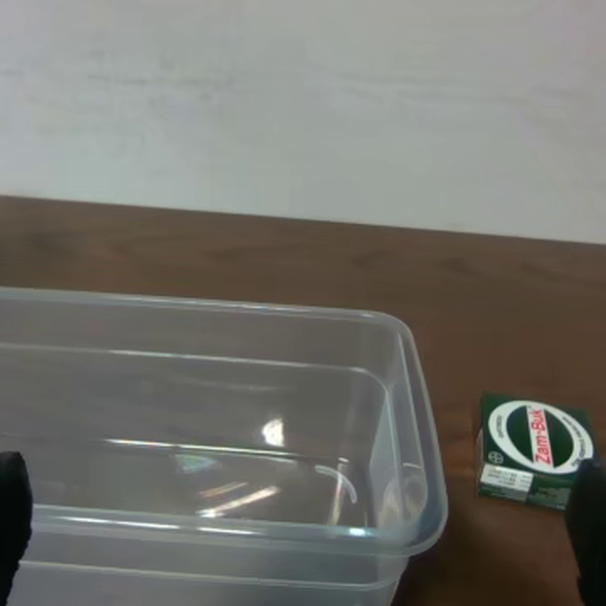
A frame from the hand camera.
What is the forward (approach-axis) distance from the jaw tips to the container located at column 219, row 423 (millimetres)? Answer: 180 mm.
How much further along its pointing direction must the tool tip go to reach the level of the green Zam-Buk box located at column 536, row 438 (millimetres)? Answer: 172 mm.
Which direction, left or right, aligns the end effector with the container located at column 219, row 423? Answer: Left.
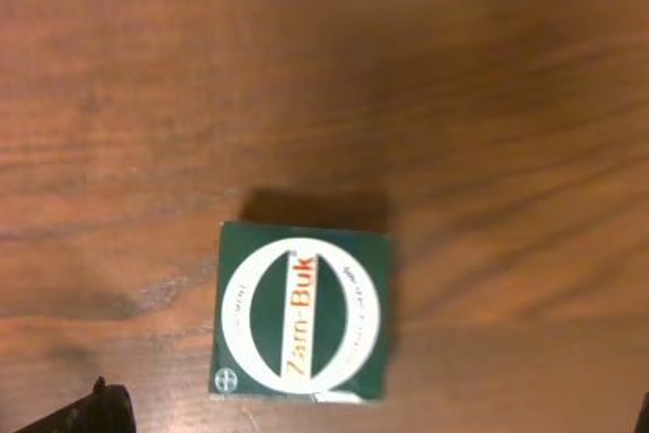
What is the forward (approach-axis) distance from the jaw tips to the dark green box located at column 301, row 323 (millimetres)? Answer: 83 mm.
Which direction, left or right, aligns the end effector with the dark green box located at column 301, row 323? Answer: Left.
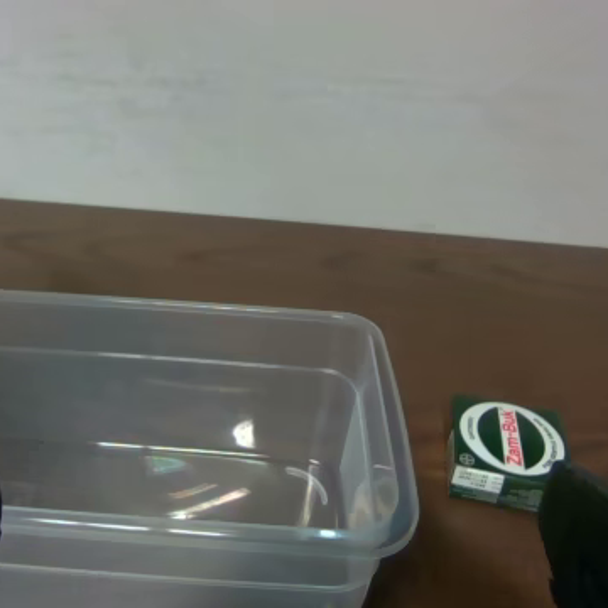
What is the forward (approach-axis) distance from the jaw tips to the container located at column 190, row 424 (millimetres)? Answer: 180 mm.
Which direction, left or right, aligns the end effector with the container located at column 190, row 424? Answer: Left.
